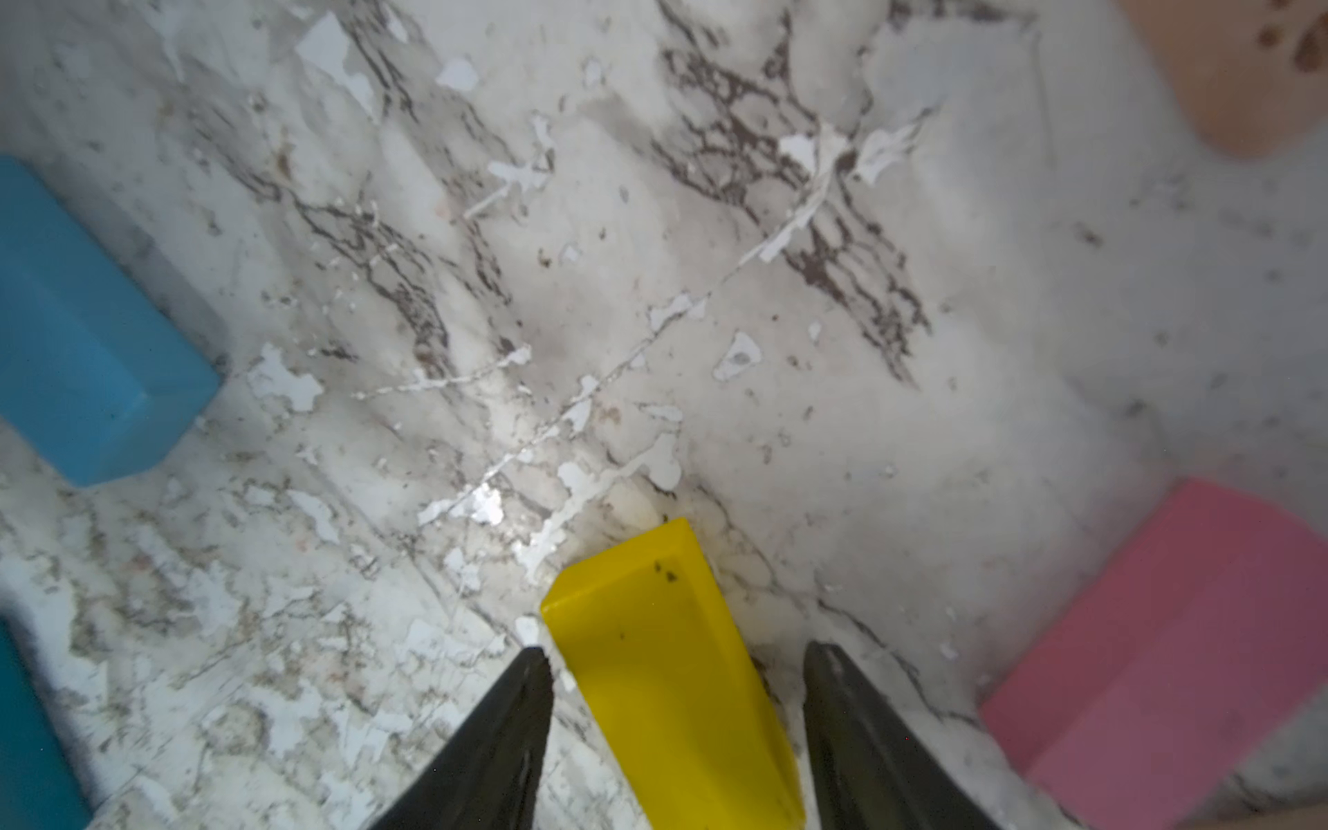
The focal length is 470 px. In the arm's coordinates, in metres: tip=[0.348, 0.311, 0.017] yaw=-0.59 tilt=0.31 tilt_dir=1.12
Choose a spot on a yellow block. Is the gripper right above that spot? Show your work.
Yellow block: pixel (643, 629)
Spot straight below the gripper: (669, 678)
Gap right in the picture ≈ -0.004 m
Gap up in the picture ≈ 0.015 m
Picture right, in the arm's axes = (cos(yaw), sin(yaw)) = (cos(-0.59), sin(-0.59)) = (0.831, -0.556)
Picture up, in the arm's axes = (-sin(yaw), cos(yaw)) = (0.556, 0.831)
Move = gap right × picture right + gap up × picture up = -0.004 × (0.831, -0.556) + 0.015 × (0.556, 0.831) = (0.005, 0.015) m
Goal = tip + move = (0.348, 0.311) + (0.005, 0.015) = (0.353, 0.326) m
Length of the move = √(0.005² + 0.015²) = 0.016 m
Lined up (within 0.02 m)? 0.016 < 0.02, so yes
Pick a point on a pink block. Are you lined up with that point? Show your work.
Pink block: pixel (1183, 655)
Spot straight below the gripper: (669, 678)
Gap right in the picture ≈ 0.089 m
Gap up in the picture ≈ 0.015 m
Picture right, in the arm's axes = (cos(yaw), sin(yaw)) = (cos(-0.59), sin(-0.59)) = (0.831, -0.556)
Picture up, in the arm's axes = (-sin(yaw), cos(yaw)) = (0.556, 0.831)
Move = gap right × picture right + gap up × picture up = 0.089 × (0.831, -0.556) + 0.015 × (0.556, 0.831) = (0.082, -0.037) m
Goal = tip + move = (0.348, 0.311) + (0.082, -0.037) = (0.430, 0.274) m
Length of the move = √(0.082² + (-0.037)²) = 0.090 m
Lined up (within 0.02 m)? 0.090 ≥ 0.02, so no
